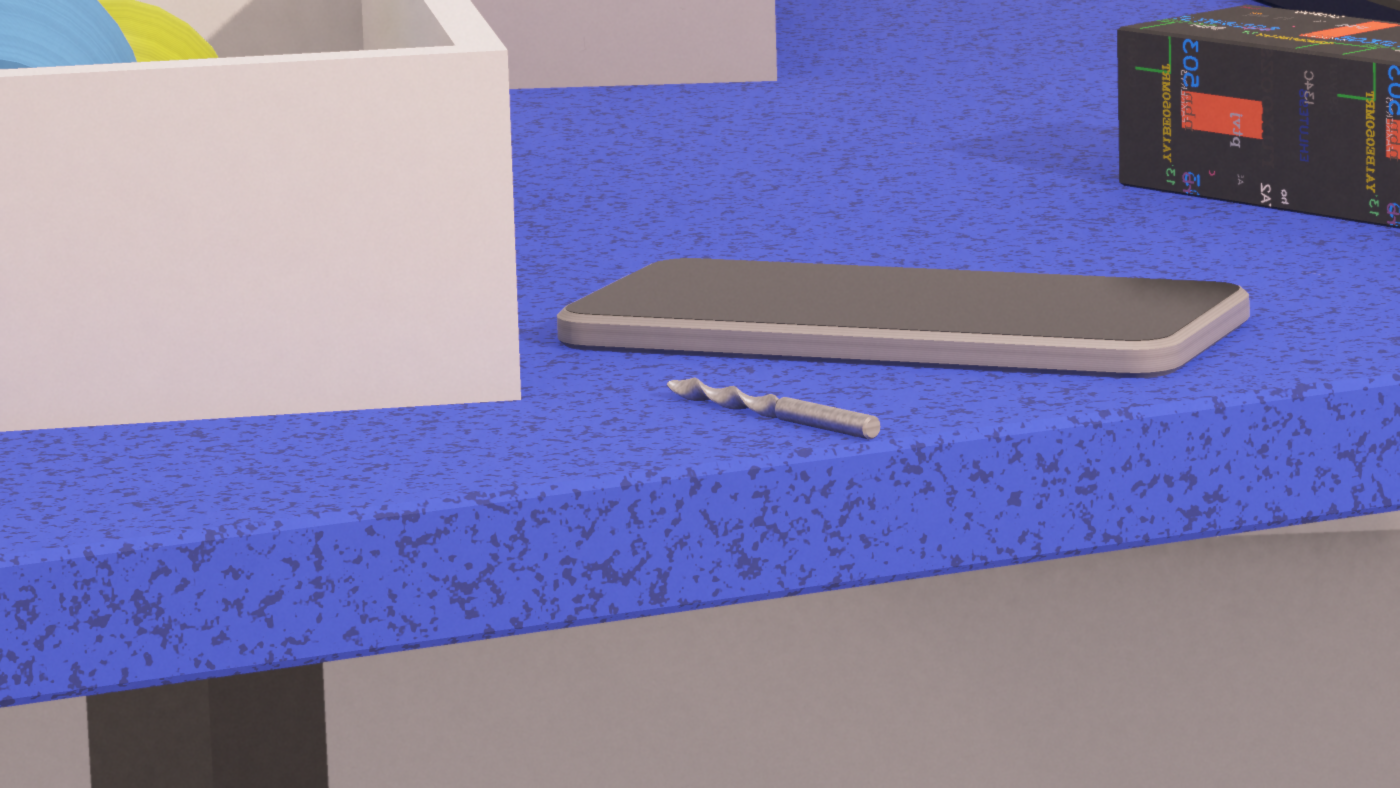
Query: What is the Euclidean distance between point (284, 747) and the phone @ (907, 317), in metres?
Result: 1.79m
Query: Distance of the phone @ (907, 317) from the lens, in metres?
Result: 1.26m
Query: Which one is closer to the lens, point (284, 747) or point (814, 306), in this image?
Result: point (814, 306)
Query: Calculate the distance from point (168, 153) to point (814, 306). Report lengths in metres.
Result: 0.16m
